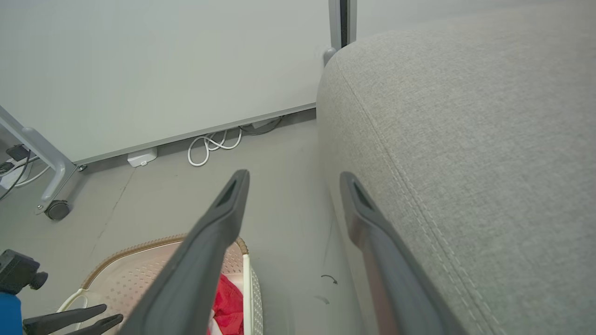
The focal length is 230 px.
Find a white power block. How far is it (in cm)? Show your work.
Position in the image: (142, 157)
Endpoints: (127, 161), (156, 154)
Apparent span = sqrt((156 - 127)^2 + (161 - 154)^2) = 30 px
True span ≈ 9.9 cm
Depth = focal length * true span / apparent span = 230 * 9.9 / 30 = 75.9 cm
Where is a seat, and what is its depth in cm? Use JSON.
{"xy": [465, 139], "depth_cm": 17.1}
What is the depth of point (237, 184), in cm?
9.2
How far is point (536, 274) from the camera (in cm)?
11.0
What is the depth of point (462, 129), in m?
0.18
